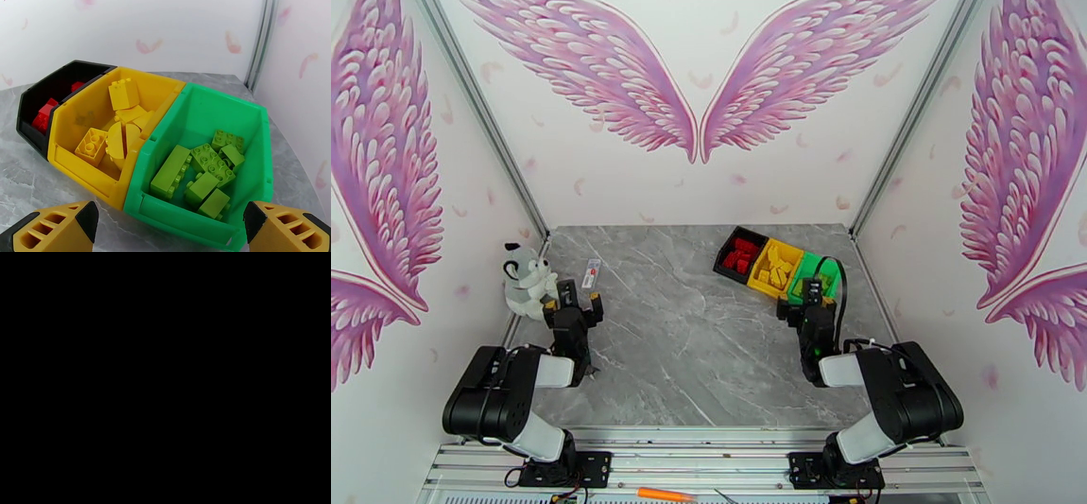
The fingertips would draw even with the bins near (78,168) after a forward move of 6.9 cm.
The TCP must translate sideways to align with the bins near (78,168), by 10.0 cm left.
